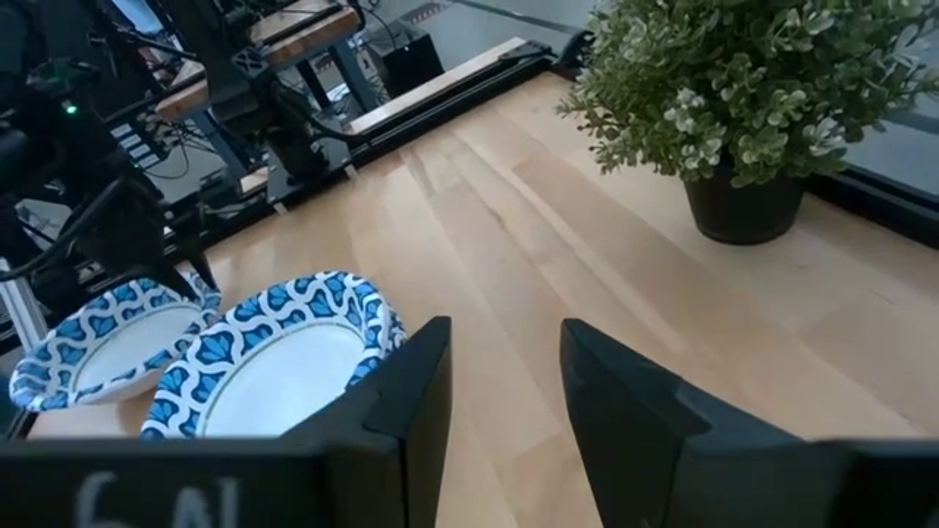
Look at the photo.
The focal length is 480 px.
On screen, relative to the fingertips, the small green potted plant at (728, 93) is higher.
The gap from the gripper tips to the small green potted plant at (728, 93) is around 19 cm.
